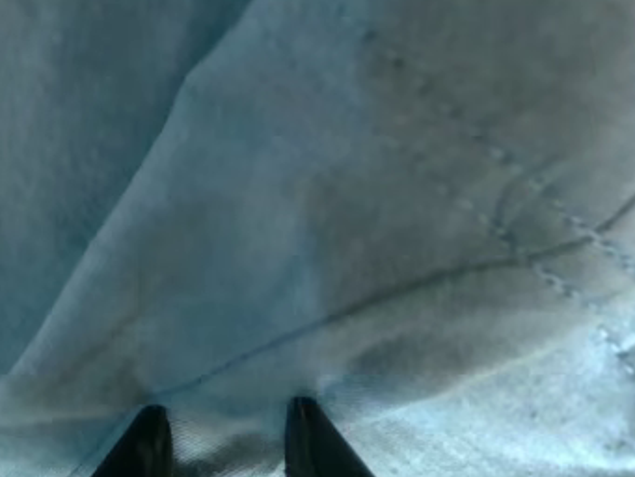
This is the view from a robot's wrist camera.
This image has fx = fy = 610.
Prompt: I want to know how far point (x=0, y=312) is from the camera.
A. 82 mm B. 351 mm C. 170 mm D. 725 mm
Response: A

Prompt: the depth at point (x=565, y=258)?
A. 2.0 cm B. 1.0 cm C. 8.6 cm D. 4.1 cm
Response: C

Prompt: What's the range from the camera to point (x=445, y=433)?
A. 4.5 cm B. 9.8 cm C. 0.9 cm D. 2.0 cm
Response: B

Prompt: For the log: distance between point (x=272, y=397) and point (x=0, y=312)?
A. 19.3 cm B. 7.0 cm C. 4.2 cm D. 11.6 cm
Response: C

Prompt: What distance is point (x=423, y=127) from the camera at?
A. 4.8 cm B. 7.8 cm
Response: B

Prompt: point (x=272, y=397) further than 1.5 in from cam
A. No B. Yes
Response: B

